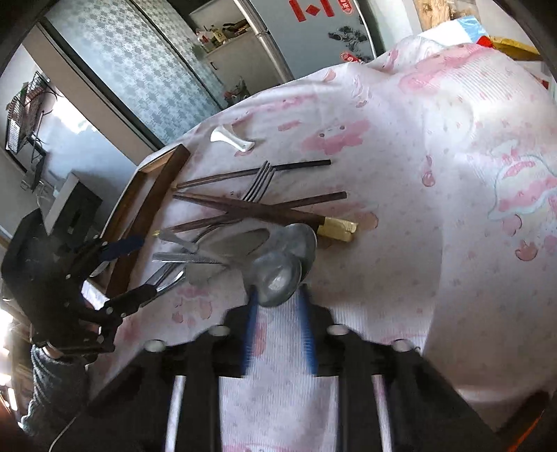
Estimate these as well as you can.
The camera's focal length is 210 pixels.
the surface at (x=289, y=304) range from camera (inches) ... 5.1
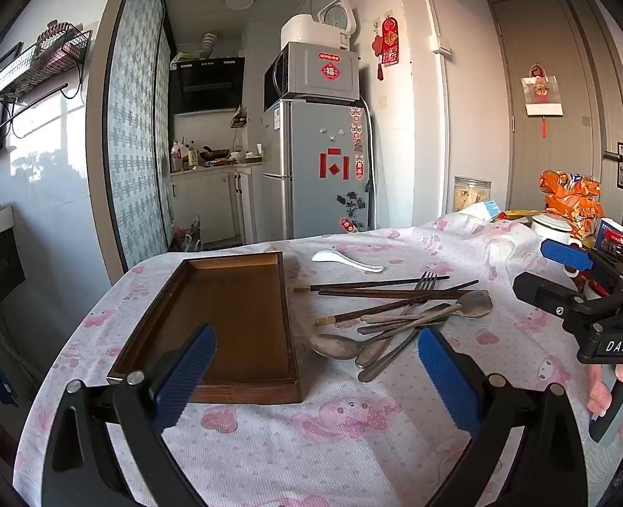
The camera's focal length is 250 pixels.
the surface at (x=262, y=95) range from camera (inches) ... 78.9
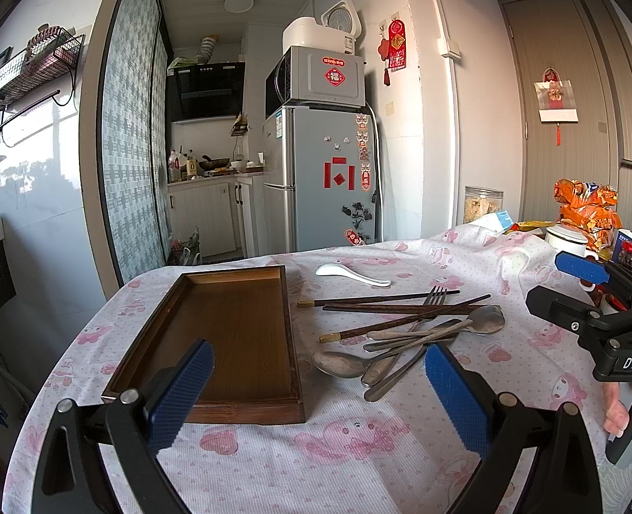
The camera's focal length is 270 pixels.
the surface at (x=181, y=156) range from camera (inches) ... 76.0
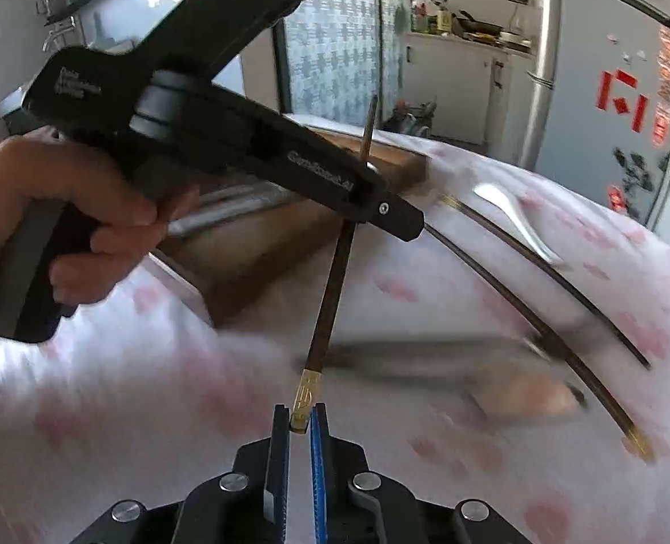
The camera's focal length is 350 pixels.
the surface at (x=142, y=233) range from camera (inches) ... 4.6
